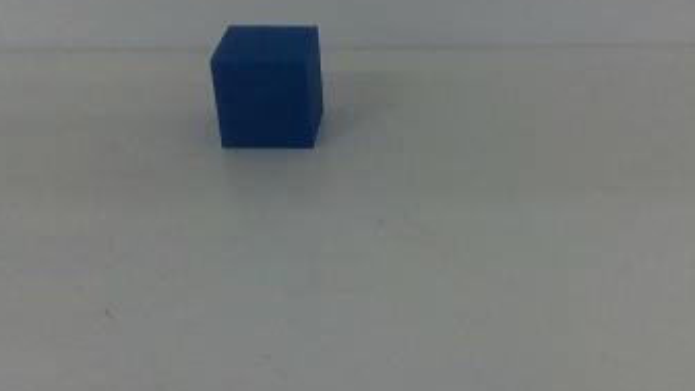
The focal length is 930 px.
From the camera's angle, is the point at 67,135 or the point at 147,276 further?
the point at 67,135

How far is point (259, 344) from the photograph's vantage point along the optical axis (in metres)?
0.378

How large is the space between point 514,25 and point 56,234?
1.111 feet

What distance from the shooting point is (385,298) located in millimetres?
401

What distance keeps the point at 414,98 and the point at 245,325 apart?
0.770ft

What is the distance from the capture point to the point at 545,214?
454 millimetres

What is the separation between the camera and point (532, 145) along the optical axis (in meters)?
0.517

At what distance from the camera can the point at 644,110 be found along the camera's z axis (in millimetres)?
549

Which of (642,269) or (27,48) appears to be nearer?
(642,269)

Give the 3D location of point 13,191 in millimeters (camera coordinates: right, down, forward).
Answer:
(-171, -2, 491)

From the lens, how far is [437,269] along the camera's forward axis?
417 millimetres

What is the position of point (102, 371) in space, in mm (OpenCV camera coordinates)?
(-96, 69, 369)

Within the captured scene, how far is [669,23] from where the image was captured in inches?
24.74

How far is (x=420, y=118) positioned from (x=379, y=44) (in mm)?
118

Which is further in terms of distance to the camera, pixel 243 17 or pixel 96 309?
pixel 243 17

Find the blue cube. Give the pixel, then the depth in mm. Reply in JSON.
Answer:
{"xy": [267, 85], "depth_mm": 503}

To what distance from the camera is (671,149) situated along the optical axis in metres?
0.506

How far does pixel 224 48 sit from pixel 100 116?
0.335ft
